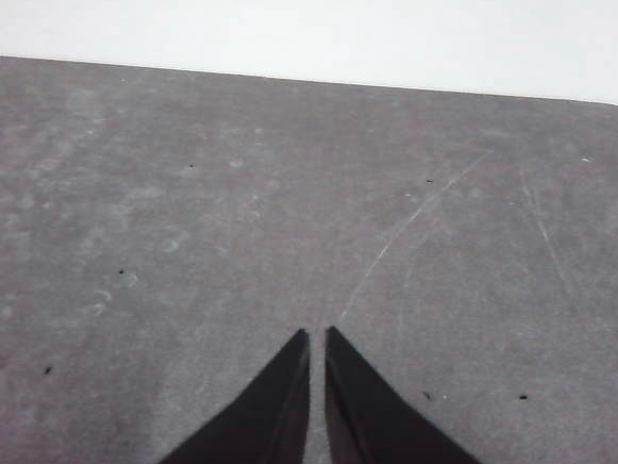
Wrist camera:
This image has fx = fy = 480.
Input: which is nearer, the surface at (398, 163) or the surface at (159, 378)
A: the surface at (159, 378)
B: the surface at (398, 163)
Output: A: the surface at (159, 378)
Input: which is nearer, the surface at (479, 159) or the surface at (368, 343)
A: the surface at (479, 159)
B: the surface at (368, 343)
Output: B: the surface at (368, 343)
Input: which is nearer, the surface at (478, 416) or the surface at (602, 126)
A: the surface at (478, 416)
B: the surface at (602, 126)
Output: A: the surface at (478, 416)
